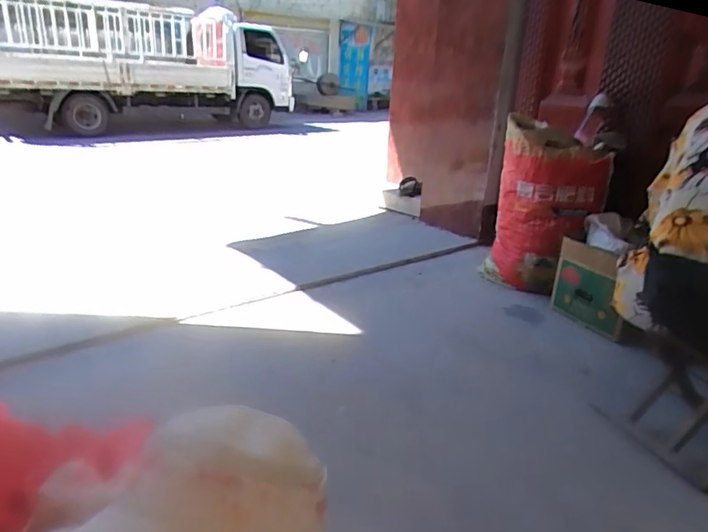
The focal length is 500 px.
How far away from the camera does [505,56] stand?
1992 mm

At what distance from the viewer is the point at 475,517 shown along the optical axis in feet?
3.393

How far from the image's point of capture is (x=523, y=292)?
1.889 meters

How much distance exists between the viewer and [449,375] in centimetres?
140.2

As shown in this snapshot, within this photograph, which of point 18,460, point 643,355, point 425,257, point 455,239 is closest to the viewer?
point 18,460

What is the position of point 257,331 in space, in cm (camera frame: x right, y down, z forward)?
(-31.4, 21.1, 162.0)

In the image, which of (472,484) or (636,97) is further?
(636,97)

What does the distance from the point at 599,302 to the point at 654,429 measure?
56.7 centimetres

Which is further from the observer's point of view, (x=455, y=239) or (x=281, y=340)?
(x=455, y=239)

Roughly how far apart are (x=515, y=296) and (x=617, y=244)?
0.448 meters

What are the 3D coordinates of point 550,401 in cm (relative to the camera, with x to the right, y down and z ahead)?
(50.6, 35.0, 128.7)

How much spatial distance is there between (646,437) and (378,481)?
1.951 ft

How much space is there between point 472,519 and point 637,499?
329mm

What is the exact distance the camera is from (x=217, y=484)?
0.375 metres

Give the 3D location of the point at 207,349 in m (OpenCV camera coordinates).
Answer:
(-0.465, 0.265, 1.586)

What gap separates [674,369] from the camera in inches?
46.85

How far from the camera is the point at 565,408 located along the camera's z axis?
1.258 m

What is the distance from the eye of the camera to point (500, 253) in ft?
6.410

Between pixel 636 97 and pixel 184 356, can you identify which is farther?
pixel 636 97

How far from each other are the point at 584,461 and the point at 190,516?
39.19 inches

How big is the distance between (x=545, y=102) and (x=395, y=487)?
5.045 feet

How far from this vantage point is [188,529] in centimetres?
35.0

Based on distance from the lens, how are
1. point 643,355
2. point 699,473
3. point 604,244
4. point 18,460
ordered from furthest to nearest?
point 604,244 > point 643,355 > point 699,473 > point 18,460
